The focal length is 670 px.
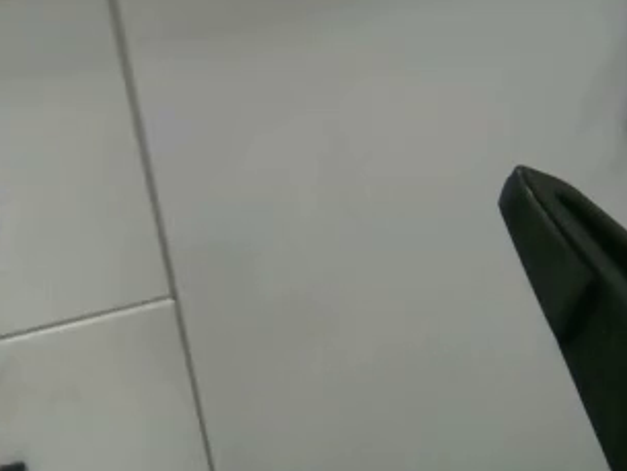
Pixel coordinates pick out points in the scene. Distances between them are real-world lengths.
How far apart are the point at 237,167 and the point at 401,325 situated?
0.19 m

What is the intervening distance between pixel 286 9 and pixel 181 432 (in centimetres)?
31.6

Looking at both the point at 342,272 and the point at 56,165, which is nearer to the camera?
the point at 56,165

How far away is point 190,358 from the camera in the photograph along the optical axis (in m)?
0.49

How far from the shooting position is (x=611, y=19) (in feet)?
1.61

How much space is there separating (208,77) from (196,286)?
145 mm

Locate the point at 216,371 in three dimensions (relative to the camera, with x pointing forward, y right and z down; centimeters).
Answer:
(49.5, -7.3, 10.1)

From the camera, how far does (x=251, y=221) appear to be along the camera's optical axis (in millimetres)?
455

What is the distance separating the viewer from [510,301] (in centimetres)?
56.2

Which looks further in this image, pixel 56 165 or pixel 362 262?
pixel 362 262

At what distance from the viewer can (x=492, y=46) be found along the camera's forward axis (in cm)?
46.6

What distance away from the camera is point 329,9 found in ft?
1.36

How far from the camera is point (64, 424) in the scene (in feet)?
1.54

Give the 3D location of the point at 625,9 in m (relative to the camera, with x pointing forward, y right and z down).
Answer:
(0.490, 0.207, -0.152)

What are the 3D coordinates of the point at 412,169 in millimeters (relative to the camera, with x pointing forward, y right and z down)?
(483, 66, -46)

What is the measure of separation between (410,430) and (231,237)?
0.814 ft

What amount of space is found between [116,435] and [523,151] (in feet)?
1.19

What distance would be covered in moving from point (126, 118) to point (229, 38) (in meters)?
0.08

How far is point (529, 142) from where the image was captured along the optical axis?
0.51 meters

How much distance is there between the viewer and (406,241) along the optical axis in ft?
1.66

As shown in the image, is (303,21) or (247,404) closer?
(303,21)
